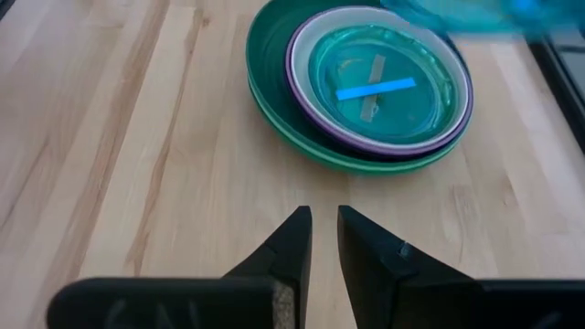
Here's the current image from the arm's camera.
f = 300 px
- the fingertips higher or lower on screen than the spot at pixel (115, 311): higher
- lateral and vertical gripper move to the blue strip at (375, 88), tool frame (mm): right 74, up 24
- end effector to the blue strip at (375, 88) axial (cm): 22.4
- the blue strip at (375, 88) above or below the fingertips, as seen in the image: above
